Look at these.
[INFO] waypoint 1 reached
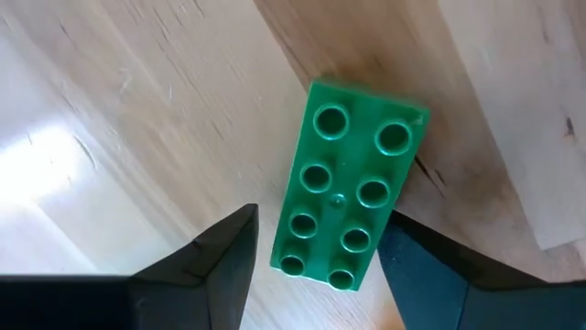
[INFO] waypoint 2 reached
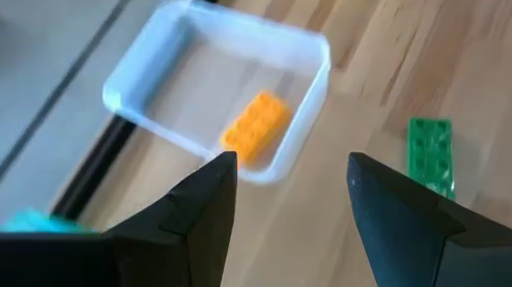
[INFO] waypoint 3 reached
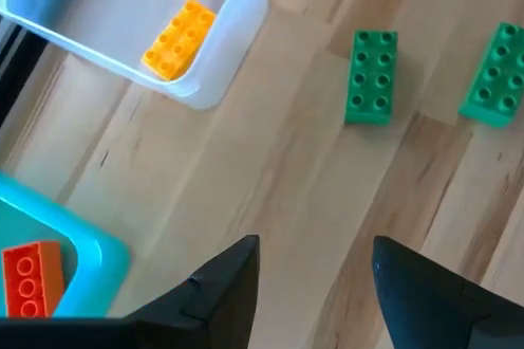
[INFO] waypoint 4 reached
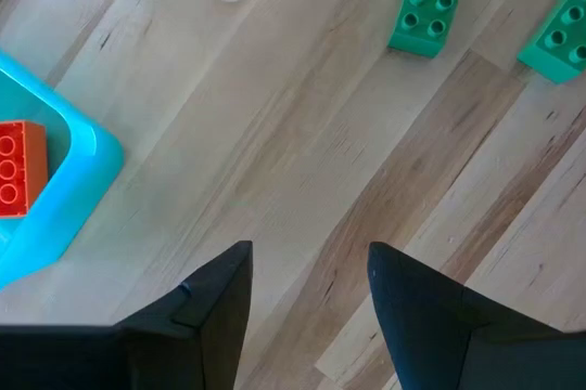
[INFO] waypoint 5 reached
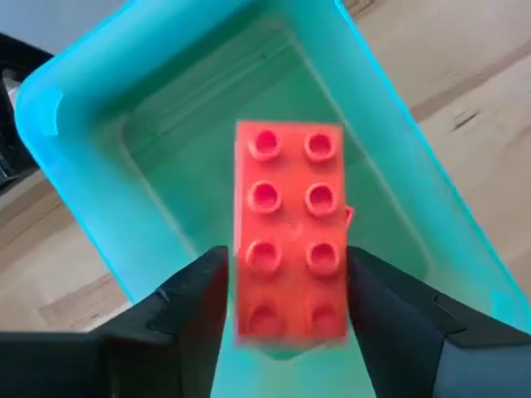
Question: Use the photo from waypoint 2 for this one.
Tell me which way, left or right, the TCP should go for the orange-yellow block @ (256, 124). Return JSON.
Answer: {"estimate": "left"}

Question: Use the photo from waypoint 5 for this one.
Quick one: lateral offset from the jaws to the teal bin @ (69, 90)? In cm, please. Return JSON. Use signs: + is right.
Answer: {"right_cm": -9.2}

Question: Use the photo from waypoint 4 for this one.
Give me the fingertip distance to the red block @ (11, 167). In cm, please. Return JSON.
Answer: {"estimate_cm": 23.9}

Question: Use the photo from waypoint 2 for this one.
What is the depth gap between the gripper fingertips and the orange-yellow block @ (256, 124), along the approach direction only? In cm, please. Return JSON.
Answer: {"estimate_cm": 18.3}

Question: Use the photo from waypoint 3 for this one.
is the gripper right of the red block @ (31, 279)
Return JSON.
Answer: {"estimate": true}

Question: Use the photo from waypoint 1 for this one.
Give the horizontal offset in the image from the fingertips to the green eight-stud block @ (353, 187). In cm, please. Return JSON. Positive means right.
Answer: {"right_cm": 0.6}

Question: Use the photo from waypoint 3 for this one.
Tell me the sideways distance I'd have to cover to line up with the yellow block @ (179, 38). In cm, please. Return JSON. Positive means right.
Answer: {"right_cm": -9.7}

